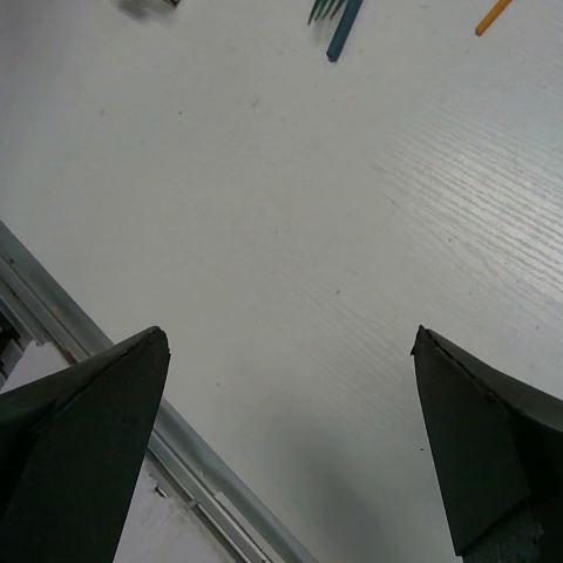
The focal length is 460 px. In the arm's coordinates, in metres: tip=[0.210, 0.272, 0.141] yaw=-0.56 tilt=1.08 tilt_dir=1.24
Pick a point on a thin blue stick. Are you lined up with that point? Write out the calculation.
Thin blue stick: pixel (339, 43)
Spot straight below the gripper: (383, 347)
Error right in the picture: about -0.023 m
Error up in the picture: about 0.192 m
Picture right, in the arm's axes = (cos(yaw), sin(yaw)) = (cos(-0.56), sin(-0.56)) = (0.847, -0.531)
Picture up, in the arm's axes = (-sin(yaw), cos(yaw)) = (0.531, 0.847)
Move = error right * picture right + error up * picture up = -0.023 * (0.847, -0.531) + 0.192 * (0.531, 0.847) = (0.082, 0.175) m
Goal = tip + move = (0.210, 0.272) + (0.082, 0.175) = (0.292, 0.447) m
Distance to move = sqrt(0.082^2 + 0.175^2) = 0.193 m
Lined up (within 0.02 m)? 0.193 >= 0.02, so no
